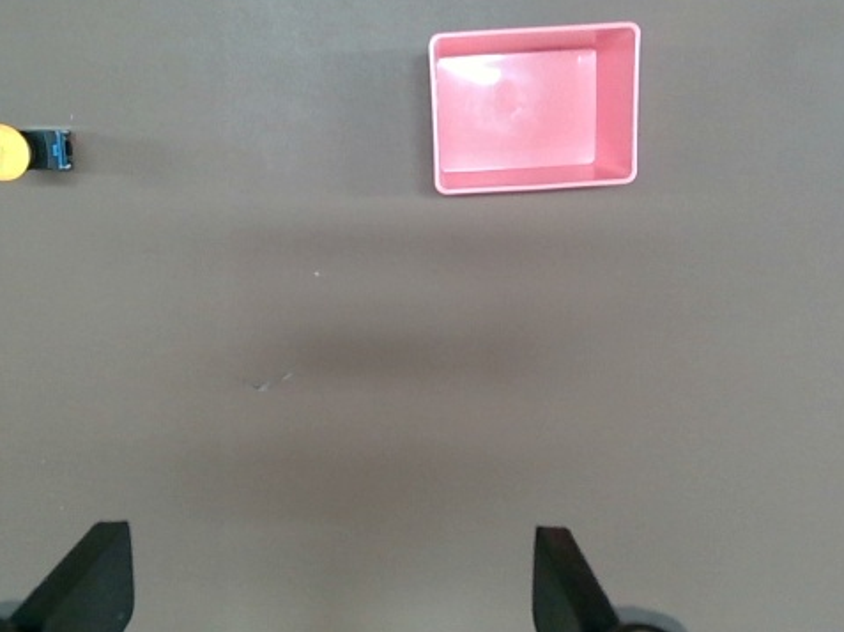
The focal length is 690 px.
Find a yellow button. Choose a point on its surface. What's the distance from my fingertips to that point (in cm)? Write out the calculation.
Where the fingertips would meet: pixel (339, 544), depth ~ 16.4 cm
Yellow button: pixel (0, 151), depth ~ 46.7 cm
Forward = object depth - fingertip depth = 46.7 - 16.4 = 30.3 cm
Right of the fingertips ~ -25.3 cm
Down from the fingertips ~ -15.8 cm
Distance = sqrt(forward**2 + right**2 + down**2) = sqrt(30.3**2 + (-25.3)**2 + (-15.8)**2) = 42.5 cm
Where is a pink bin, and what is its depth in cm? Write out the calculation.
Position in the image: (531, 105)
Opposite edges: (434, 113), (635, 103)
Apparent size = sqrt((635 - 434)**2 + (113 - 103)**2) = 201 px
Actual size ~ 15.0 cm
Distance = focal length * actual size / apparent size = 690 * 15.0 / 201 = 51.5 cm
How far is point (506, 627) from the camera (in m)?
0.659
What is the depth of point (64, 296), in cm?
57.3
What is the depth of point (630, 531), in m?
0.635
